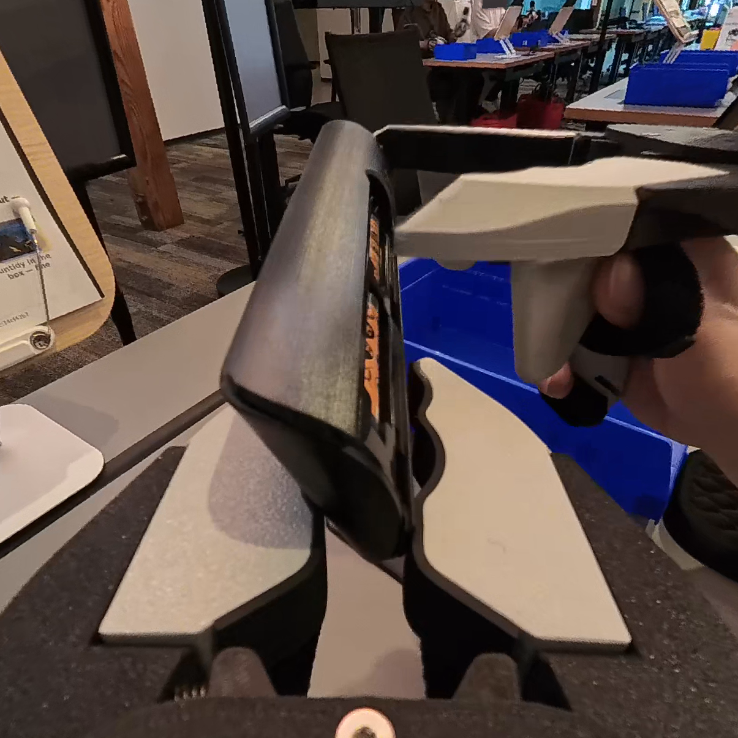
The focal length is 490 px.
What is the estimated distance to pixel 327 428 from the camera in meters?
0.06

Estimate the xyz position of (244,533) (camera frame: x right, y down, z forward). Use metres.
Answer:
(-0.019, 0.026, 0.075)

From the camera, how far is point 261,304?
7.9cm

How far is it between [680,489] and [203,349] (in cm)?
49.0

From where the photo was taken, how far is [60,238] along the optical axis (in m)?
0.35

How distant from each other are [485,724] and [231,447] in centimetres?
6.2

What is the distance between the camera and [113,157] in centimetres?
88.6

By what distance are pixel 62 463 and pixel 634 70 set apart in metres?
1.97

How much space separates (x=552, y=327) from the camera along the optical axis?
0.14 metres

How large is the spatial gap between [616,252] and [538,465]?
64 mm

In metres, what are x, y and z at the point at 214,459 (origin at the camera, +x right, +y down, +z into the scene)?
(-0.029, 0.017, 0.090)

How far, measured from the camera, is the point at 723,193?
0.12 metres

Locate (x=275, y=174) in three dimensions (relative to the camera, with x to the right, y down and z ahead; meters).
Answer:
(-0.483, -0.983, 2.588)

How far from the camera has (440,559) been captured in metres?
0.07

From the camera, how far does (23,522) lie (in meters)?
0.37

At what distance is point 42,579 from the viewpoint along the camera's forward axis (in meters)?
0.07
